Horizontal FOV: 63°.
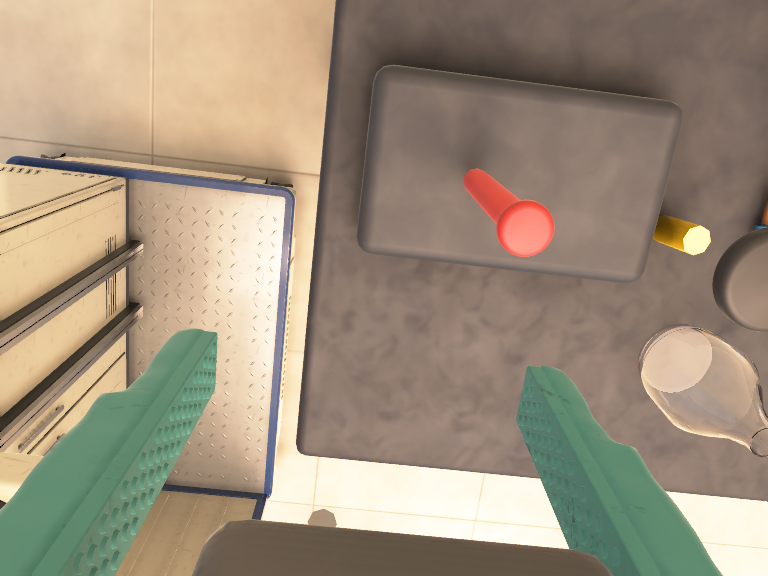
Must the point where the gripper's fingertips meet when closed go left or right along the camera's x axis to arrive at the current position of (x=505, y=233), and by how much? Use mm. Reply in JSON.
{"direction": "right", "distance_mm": 67}

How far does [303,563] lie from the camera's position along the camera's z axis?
4.4cm

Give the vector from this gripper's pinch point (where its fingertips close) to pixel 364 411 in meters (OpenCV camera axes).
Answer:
(-0.017, 0.103, 0.480)

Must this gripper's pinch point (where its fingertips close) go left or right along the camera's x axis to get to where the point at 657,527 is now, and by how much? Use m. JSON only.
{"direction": "right", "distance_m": 0.049}

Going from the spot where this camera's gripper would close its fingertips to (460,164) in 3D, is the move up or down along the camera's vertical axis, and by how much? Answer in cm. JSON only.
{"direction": "up", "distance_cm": 12.6}

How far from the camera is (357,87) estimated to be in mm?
550

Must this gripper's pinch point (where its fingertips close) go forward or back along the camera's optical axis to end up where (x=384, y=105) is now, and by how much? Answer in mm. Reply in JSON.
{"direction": "forward", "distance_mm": 341}

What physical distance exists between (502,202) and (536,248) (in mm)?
45

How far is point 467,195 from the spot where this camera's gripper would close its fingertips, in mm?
384

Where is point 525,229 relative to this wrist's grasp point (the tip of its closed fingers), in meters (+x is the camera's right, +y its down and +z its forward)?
(0.077, -0.054, 0.161)

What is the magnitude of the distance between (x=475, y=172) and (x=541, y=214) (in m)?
0.163

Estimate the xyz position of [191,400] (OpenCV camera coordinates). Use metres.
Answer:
(-0.043, 0.025, 0.142)

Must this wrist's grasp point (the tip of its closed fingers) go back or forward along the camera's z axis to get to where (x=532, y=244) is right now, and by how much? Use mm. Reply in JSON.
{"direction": "forward", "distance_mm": 163}

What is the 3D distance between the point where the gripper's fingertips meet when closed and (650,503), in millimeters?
77

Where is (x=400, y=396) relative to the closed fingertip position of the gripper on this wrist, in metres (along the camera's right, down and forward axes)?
(0.020, 0.087, 0.475)

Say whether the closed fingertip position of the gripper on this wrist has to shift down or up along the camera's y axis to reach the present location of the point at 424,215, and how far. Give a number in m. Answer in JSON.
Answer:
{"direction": "up", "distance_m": 0.085}

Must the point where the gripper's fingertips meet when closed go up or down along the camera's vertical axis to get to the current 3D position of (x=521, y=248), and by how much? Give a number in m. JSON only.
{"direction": "up", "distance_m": 0.044}

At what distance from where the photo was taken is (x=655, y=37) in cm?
54.0

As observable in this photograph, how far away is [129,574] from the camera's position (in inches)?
49.16
